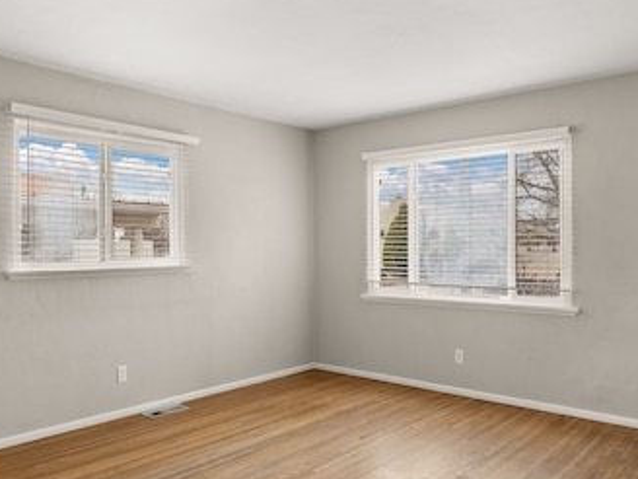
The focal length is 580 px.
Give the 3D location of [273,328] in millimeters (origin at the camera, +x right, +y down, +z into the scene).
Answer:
(-471, 889, 5789)

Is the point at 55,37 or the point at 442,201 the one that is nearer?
the point at 55,37

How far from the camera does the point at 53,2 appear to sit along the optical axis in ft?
9.66

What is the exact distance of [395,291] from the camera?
574 cm

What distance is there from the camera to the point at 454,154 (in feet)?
17.3

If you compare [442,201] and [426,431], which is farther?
[442,201]

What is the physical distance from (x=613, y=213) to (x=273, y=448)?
303cm

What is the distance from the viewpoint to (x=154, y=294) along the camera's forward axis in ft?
15.3

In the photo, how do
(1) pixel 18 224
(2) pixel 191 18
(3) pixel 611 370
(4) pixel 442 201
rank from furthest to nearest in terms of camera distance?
(4) pixel 442 201 > (3) pixel 611 370 > (1) pixel 18 224 > (2) pixel 191 18

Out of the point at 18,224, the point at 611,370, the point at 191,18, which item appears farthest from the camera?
the point at 611,370

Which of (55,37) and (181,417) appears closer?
(55,37)

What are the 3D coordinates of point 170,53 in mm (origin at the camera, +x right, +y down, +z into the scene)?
(-978, -1209, 3744)

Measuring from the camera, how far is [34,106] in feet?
12.6

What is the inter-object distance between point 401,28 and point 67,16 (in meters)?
1.88

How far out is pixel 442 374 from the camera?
17.5 ft

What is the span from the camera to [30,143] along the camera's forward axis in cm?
388

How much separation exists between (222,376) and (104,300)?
56.9 inches

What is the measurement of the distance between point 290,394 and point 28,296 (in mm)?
2391

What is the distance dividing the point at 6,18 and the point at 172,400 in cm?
309

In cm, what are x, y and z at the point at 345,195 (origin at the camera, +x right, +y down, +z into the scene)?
(25, -45, 600)

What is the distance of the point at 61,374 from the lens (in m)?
4.01

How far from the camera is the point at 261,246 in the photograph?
5650 mm

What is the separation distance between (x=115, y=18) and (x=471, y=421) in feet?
12.0
